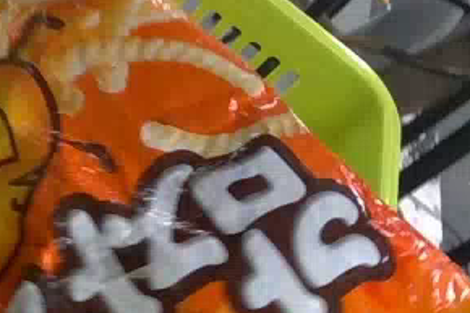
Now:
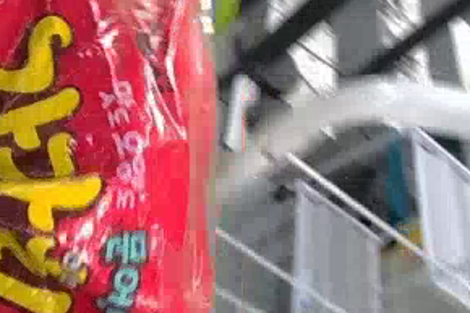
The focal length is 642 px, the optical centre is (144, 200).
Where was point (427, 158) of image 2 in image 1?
out of view
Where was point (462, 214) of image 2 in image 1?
out of view
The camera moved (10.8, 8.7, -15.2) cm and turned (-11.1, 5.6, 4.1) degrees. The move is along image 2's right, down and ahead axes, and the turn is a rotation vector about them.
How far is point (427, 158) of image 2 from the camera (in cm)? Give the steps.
Match in image 1: out of view, so can't triangulate
Estimated depth ≈ 181.3 cm
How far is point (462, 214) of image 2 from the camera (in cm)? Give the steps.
Match in image 1: out of view, so can't triangulate
Estimated depth ≈ 177.5 cm
